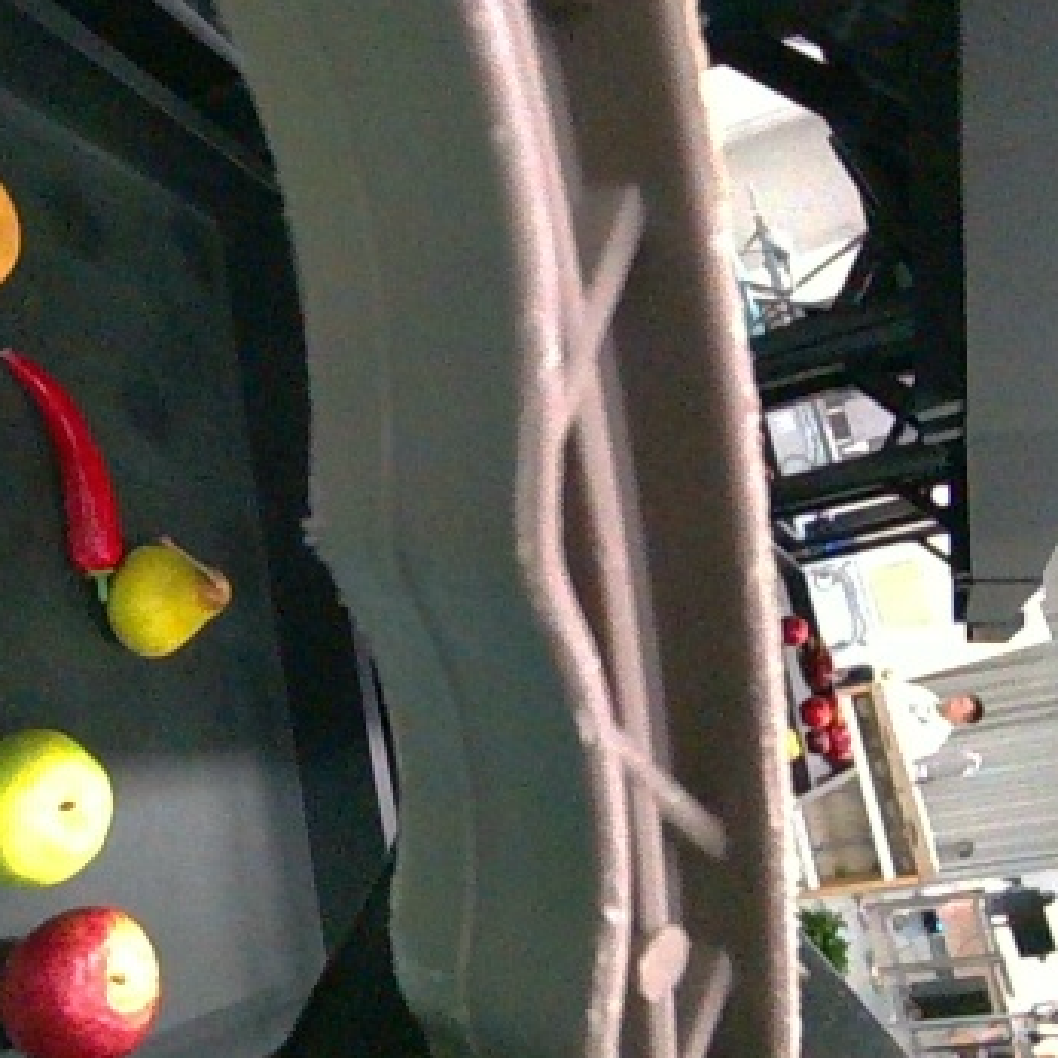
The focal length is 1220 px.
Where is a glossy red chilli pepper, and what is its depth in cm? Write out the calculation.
Location: (77, 468)
Endpoints: (36, 360), (108, 571)
Apparent size = sqrt((108 - 36)**2 + (571 - 360)**2) = 223 px
Real size ~ 14.2 cm
Depth = focal length * real size / apparent size = 1220 * 14.2 / 223 = 77.7 cm
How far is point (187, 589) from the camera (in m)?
0.774
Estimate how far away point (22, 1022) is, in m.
0.599
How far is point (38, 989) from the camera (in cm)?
59.8
